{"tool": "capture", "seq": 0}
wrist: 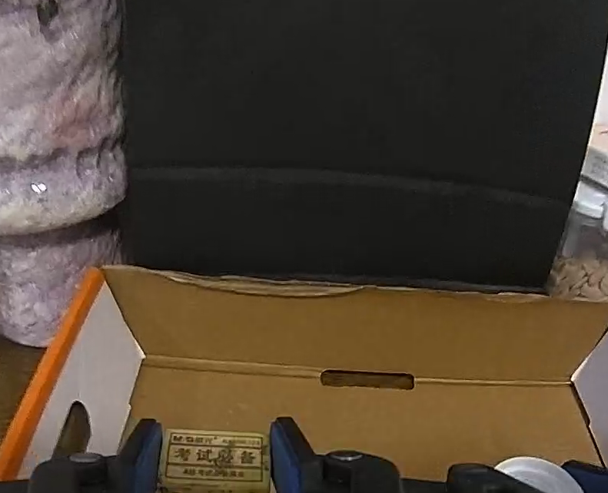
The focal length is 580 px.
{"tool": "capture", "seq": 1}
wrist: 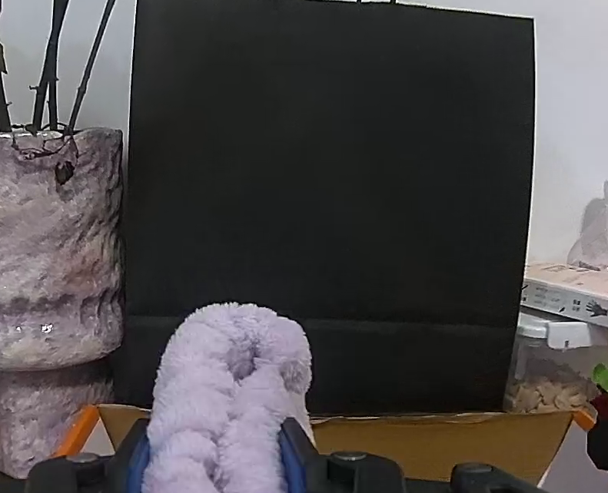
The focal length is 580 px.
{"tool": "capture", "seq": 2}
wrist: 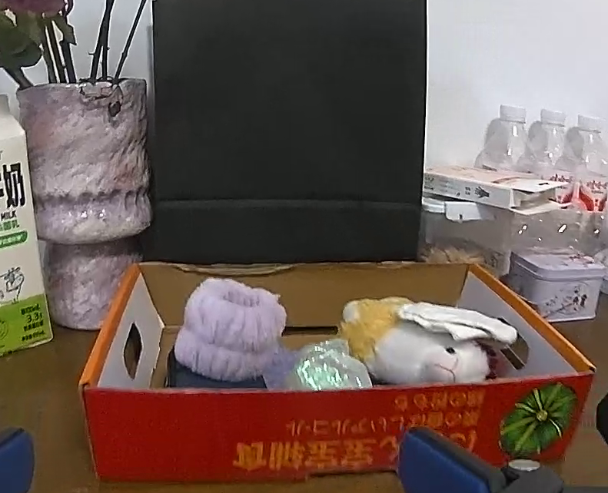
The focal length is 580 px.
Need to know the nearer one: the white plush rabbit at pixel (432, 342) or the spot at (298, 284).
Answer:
white plush rabbit at pixel (432, 342)
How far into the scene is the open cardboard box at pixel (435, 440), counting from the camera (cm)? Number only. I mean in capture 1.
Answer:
34.8
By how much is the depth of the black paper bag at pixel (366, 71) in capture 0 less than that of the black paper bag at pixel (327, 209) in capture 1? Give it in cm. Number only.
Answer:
6.4
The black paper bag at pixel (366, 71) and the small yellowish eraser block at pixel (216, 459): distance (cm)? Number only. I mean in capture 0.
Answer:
20.8
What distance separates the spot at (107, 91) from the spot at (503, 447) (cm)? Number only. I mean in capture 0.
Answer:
29.8
